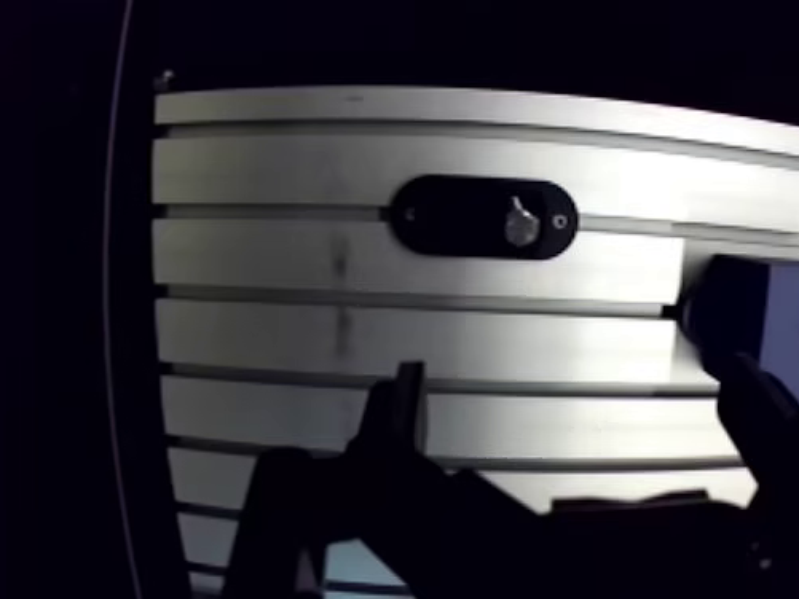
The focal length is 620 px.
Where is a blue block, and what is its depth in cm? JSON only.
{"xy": [785, 311], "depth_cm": 28.6}
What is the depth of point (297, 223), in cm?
34.4
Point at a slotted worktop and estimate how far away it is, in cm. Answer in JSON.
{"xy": [275, 338], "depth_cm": 35.5}
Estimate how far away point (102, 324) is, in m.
0.352
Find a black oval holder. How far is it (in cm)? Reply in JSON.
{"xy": [450, 215], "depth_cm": 33.3}
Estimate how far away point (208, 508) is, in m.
0.377
